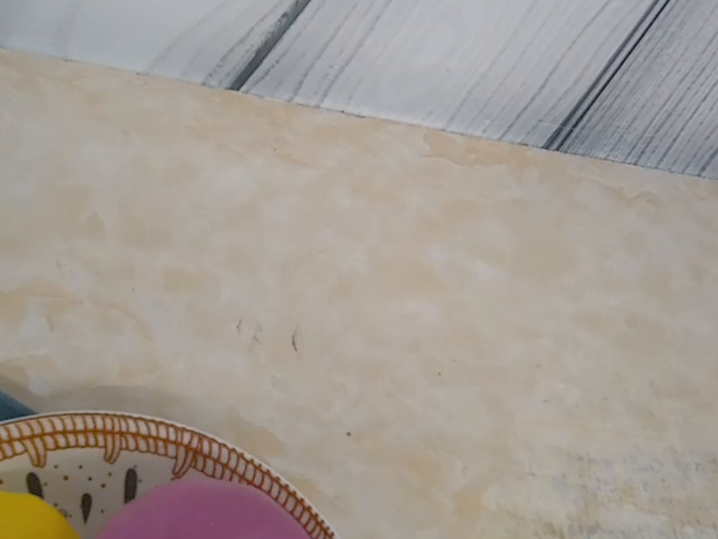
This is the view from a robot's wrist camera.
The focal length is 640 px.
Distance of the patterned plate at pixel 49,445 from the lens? 20.8 centimetres
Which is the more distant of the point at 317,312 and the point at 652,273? the point at 652,273
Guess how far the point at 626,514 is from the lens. 29.6 centimetres
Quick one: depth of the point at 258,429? 27.1 centimetres
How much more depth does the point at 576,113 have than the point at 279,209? 12.1 centimetres
